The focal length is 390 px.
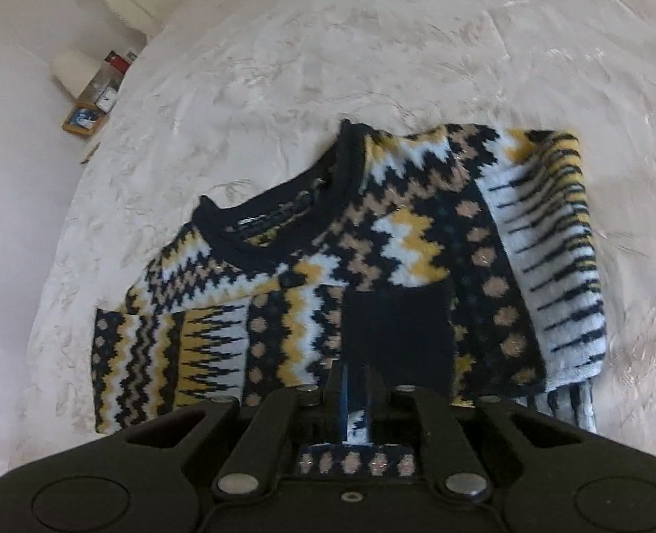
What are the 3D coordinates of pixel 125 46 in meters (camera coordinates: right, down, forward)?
(-0.897, -0.963, 1.299)

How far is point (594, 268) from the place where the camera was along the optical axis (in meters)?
0.150

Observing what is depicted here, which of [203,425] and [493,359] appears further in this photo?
[493,359]

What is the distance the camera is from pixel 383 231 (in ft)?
0.772

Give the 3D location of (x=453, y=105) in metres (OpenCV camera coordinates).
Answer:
(0.087, -0.116, 0.245)

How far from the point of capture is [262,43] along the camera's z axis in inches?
20.07

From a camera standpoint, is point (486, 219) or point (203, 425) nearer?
point (203, 425)

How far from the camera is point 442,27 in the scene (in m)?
0.286

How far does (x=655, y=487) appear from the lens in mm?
38

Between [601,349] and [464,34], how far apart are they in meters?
0.269

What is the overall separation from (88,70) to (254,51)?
119.8cm

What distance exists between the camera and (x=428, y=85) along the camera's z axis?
26.8 cm

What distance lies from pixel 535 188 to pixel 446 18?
0.708ft

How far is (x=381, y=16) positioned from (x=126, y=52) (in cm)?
151.2

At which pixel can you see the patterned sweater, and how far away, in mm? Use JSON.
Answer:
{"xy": [391, 252], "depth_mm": 227}

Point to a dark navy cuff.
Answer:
(398,331)

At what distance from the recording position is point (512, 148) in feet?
0.666

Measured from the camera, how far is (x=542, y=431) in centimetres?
6.8

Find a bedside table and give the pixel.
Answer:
[90,149]

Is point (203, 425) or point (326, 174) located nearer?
point (203, 425)
